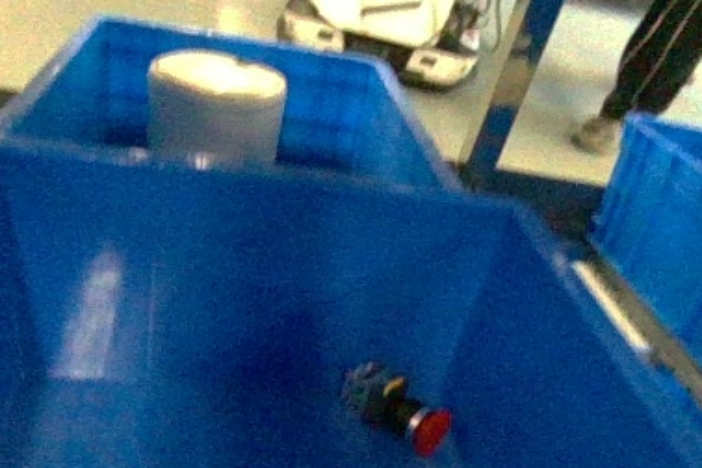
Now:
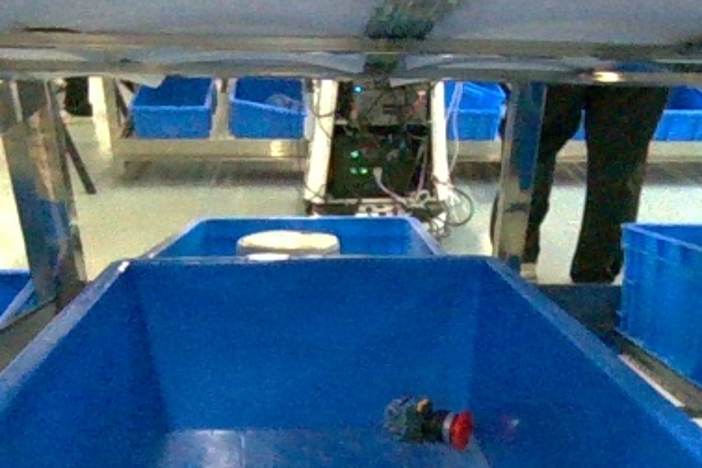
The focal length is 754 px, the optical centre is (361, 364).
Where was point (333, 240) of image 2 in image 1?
[278, 83]
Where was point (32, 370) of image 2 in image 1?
out of view
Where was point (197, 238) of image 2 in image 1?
[92, 55]
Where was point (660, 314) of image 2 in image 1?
[652, 243]
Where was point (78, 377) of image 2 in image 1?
out of view
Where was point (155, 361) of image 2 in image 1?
[25, 285]
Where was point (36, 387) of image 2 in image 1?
out of view
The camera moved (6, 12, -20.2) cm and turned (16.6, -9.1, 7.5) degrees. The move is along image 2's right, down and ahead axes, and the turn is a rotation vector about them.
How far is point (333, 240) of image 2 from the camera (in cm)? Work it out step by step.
In image 1: (278, 83)
Lens distortion: small
Without the rotation = (278, 83) rotated by (-16.6, 9.1, -7.5) degrees = (380, 319)
Disparity in y = 319 - 240 = 79 px
Pixels from centre = 319 - 364 = -45 px
Depth = (focal length · move down - pixels from centre · move ahead) / disparity = (754 · 12 - (-45) · (-20.2)) / 79 = (9048 - 909) / 79 = 8139 / 79 = 103.0 cm
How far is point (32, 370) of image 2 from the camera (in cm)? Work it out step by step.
In image 1: out of view, so can't triangulate
Depth by eye ≈ 42.2 cm
